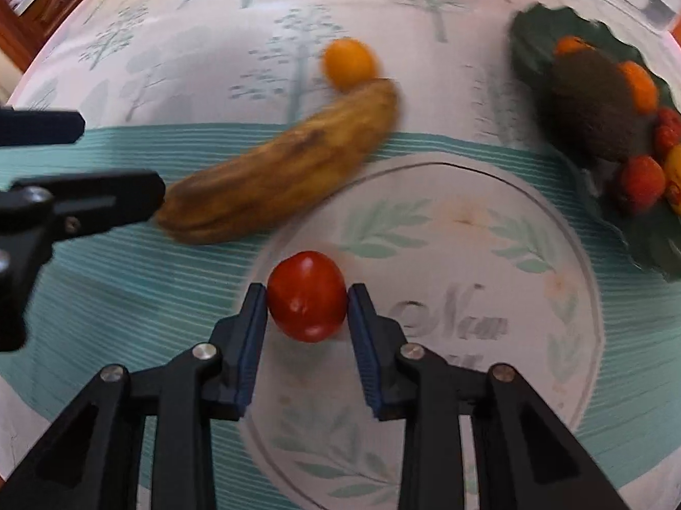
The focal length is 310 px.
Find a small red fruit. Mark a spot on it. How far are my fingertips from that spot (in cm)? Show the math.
Where the fingertips would meet: at (309, 296), depth ≈ 12.9 cm
Small red fruit: at (306, 298), depth ≈ 11.1 cm
Ahead = object depth - fingertip depth = 11.1 - 12.9 = -1.8 cm
Right of the fingertips ≈ -0.1 cm
Down from the fingertips ≈ -0.5 cm
Straight-line distance = √(ahead² + right² + down²) = √((-1.8)² + (-0.1)² + (-0.5)²) = 1.9 cm
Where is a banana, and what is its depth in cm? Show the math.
Pixel: (241, 196)
Opposite edges: (269, 141), (305, 209)
Size in the image = √((305 - 269)² + (209 - 141)²) = 77 px
True size ≈ 3.4 cm
Depth = focal length · true size / size in the image = 310 · 3.4 / 77 = 13.7 cm
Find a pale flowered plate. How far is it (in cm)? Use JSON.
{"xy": [457, 250], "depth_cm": 13.7}
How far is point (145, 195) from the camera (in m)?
0.09
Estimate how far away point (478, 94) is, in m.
0.17
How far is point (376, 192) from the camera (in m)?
0.15
